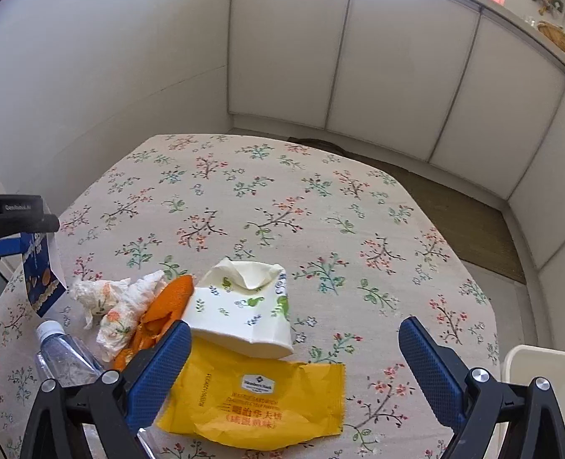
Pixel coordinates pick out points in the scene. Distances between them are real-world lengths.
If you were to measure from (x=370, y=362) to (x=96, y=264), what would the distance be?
0.298 m

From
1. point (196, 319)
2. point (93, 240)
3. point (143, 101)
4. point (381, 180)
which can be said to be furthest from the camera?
point (143, 101)

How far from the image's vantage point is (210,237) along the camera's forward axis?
0.876 feet

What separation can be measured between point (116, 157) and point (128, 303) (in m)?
0.495

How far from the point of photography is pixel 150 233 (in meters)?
0.268

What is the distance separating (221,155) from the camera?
0.362m

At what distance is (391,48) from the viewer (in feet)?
1.978

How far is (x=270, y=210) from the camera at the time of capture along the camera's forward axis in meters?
0.297

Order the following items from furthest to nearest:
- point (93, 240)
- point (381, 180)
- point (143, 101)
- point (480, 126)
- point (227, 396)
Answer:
1. point (480, 126)
2. point (143, 101)
3. point (381, 180)
4. point (93, 240)
5. point (227, 396)

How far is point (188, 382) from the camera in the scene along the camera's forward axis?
142mm

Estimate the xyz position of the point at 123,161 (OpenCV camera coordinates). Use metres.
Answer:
(-0.274, -0.122, 0.375)

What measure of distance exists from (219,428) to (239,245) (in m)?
0.176

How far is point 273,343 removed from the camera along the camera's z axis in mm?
160

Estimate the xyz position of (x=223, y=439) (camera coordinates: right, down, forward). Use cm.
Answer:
(-4.0, 13.1, 12.0)

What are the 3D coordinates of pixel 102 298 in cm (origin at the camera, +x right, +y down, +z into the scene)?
(-16.3, 5.7, 18.5)

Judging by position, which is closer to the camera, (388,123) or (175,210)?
(175,210)

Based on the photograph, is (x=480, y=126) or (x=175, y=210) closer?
(x=175, y=210)

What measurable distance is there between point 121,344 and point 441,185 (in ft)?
3.548

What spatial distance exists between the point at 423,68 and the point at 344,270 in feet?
2.485

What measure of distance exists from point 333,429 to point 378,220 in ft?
0.794

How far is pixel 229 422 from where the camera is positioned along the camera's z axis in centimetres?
13.1

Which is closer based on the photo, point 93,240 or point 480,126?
point 93,240

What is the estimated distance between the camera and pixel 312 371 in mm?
174
